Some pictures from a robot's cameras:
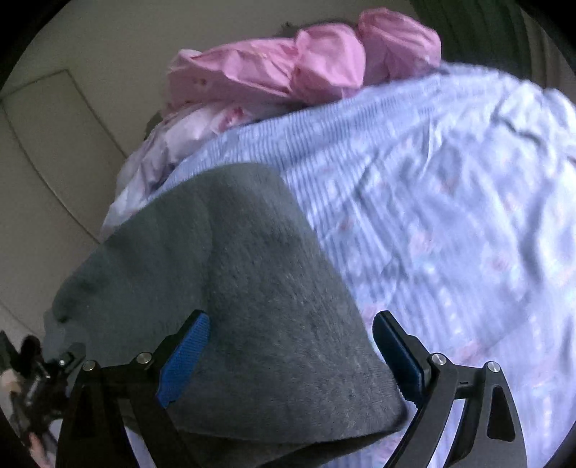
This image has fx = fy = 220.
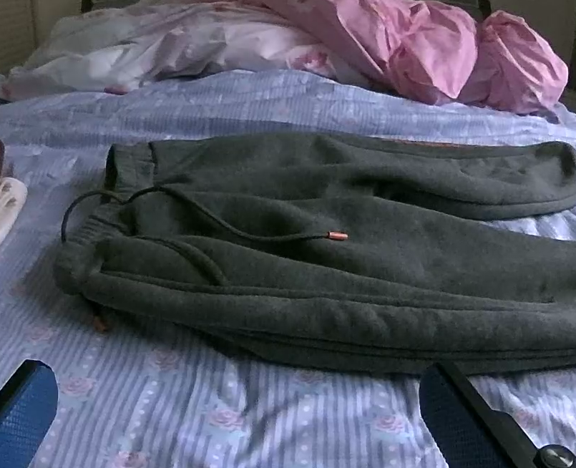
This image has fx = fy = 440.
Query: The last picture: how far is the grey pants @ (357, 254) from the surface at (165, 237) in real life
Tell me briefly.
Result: The distance is about 6.0in.
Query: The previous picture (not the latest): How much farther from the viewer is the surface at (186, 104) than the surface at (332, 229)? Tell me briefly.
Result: It's 10.9in deeper.
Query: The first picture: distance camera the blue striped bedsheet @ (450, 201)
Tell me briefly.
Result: 5.9in, roughly.
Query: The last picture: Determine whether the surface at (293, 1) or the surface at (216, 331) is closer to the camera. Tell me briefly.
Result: That would be the surface at (216, 331).
